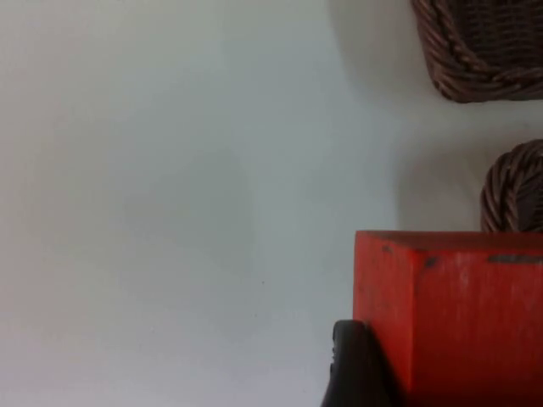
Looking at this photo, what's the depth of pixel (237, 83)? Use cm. The camera is 32 centimeters from pixel (237, 83).
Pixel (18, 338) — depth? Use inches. I'd estimate 11 inches.
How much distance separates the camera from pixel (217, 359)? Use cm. Maybe 28 centimeters.
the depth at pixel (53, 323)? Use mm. I'd say 278 millimeters.
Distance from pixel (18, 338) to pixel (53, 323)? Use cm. Somewhere around 2 centimeters.
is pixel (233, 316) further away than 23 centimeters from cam Yep.
